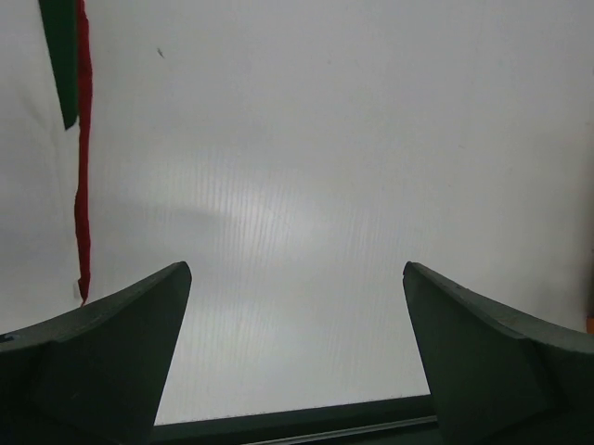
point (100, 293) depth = 25.1 cm
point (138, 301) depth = 10.3 cm
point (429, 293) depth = 11.8 cm
